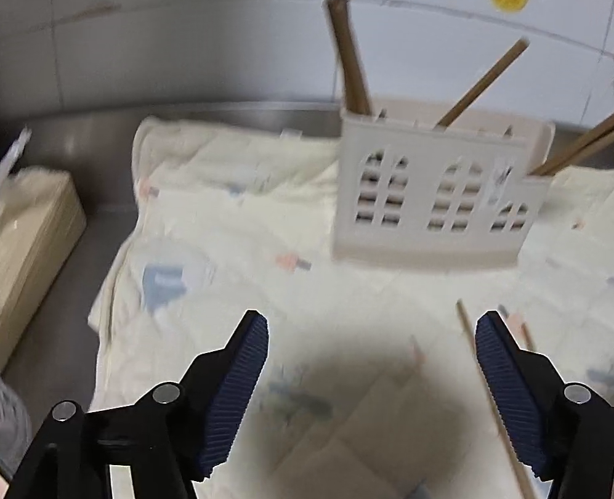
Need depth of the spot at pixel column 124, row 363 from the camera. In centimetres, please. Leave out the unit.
25.6
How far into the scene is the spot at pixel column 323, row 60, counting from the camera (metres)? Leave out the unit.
0.350
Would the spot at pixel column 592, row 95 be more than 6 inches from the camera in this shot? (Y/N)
Y
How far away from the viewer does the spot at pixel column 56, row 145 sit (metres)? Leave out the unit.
0.368
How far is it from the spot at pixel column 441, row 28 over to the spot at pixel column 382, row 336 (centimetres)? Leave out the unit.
30.5
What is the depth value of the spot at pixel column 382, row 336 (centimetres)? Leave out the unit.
28.7
